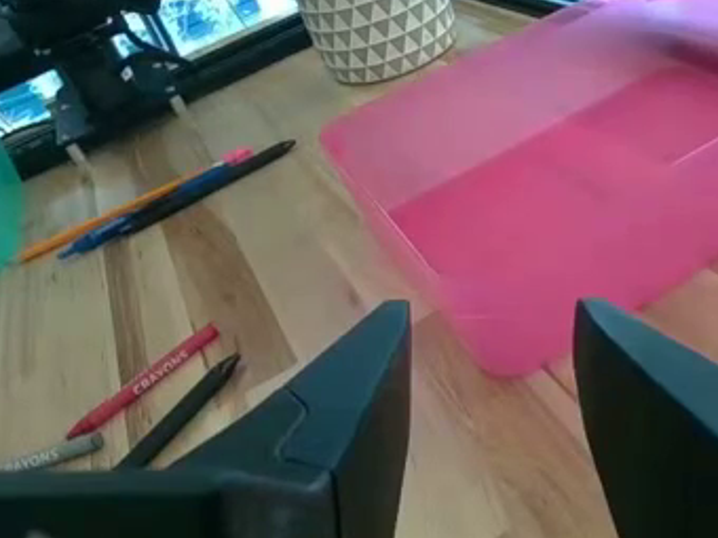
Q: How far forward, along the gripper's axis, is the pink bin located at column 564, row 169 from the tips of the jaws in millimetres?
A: 301mm or so.
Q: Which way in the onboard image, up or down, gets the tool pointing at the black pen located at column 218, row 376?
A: Camera frame says down.
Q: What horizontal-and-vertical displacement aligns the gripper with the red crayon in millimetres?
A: I'd say 140mm left and 143mm down.
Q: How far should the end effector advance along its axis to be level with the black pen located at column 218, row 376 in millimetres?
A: Close to 197mm.
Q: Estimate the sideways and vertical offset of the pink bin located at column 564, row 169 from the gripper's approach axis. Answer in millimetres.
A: The gripper should go 66mm right and 67mm down.
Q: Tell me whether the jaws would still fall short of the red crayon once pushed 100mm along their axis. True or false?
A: true
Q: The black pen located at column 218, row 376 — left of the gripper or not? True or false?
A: true
